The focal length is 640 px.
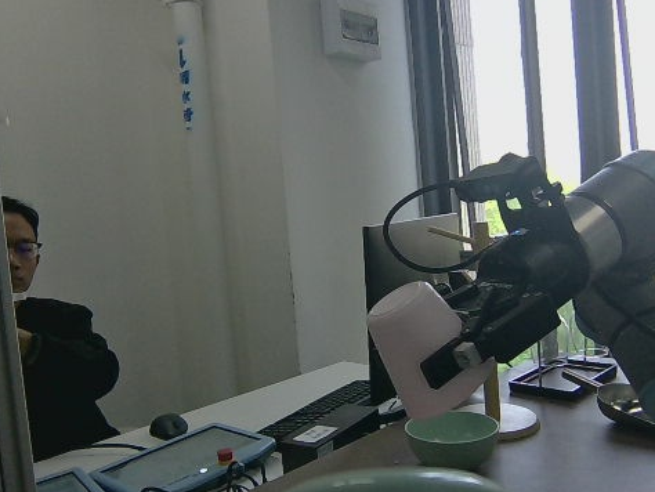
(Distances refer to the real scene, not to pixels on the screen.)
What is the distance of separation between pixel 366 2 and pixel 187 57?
0.864m

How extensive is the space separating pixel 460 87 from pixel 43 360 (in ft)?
8.495

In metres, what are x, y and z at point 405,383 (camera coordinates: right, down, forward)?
(0.056, 0.099, 0.458)

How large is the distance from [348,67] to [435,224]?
5.691 feet

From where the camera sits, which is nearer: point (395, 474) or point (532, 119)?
point (395, 474)

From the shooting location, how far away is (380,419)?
132.7 centimetres

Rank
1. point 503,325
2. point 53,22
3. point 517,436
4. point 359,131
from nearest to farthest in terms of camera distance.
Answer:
point 503,325
point 517,436
point 53,22
point 359,131

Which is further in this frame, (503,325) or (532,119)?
(532,119)

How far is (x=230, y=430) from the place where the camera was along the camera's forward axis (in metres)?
1.376

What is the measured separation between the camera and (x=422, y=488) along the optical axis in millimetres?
109

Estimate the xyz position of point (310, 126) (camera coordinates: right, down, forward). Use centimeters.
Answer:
(-7.3, -51.3, 277.1)

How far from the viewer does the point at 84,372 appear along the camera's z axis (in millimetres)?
1526

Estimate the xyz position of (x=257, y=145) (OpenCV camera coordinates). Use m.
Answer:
(-0.290, -0.418, 2.699)

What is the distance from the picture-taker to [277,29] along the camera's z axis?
8.652ft

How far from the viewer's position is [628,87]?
9.178 feet

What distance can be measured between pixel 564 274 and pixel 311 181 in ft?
7.587

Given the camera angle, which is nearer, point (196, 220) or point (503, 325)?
point (503, 325)

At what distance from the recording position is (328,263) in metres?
2.835

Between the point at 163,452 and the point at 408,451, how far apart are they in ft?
1.817

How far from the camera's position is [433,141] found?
3.310 m

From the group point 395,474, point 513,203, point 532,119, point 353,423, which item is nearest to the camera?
point 395,474

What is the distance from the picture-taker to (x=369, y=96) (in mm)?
3071

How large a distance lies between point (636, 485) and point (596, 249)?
458 mm
